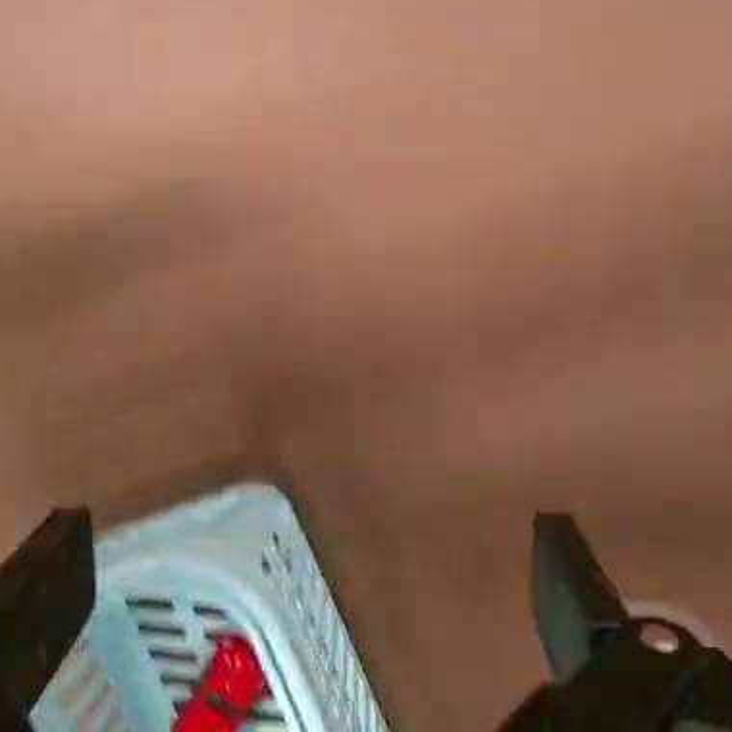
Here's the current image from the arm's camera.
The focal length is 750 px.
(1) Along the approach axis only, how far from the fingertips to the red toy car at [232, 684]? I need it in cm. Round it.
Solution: 33 centimetres.
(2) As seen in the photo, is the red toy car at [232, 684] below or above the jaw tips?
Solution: Below.
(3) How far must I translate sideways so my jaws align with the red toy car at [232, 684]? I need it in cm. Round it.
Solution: Left: 8 centimetres.
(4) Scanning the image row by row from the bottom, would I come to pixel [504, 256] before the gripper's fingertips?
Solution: No.
